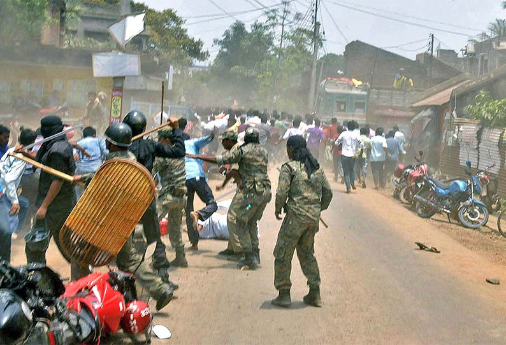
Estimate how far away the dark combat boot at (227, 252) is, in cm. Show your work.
Edge pixels: (218, 253), (234, 253)
True size ~ 20.9 cm
Apparent size = 234 - 218 = 16 px
Focal length ~ 700 px
Distance = focal length * true size / apparent size = 700 * 20.9 / 16 = 914.4 cm
